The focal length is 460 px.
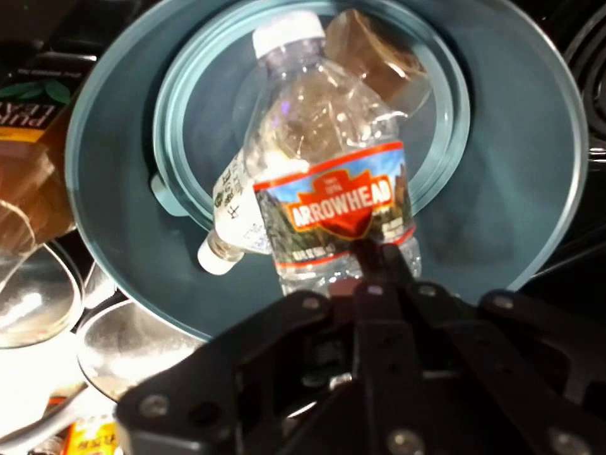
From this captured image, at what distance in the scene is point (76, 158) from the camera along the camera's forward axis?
0.253 metres

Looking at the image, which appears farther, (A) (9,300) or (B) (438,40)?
(A) (9,300)

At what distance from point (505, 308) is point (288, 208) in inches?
3.27

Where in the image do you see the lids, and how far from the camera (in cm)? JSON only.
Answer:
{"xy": [127, 348], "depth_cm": 48.3}

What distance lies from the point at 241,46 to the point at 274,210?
0.173 metres

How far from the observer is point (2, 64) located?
33.9 centimetres

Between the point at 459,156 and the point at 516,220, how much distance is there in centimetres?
7.1

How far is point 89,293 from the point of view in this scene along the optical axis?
1.329 feet

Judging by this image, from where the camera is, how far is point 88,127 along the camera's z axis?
0.247m

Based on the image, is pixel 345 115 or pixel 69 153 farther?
pixel 69 153

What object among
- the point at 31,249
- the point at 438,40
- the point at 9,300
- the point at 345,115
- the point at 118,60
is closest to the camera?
the point at 345,115

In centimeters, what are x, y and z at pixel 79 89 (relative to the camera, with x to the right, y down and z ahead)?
(-14.5, -8.9, 29.7)

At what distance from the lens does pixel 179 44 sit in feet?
0.937

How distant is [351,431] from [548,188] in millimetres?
271

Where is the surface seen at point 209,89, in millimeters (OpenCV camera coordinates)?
(-65, -96, 320)

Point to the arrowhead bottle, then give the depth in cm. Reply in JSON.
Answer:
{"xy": [330, 183], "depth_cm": 16.7}

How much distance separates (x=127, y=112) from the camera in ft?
0.936

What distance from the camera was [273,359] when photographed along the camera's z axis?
0.336 ft

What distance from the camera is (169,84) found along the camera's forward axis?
0.298m
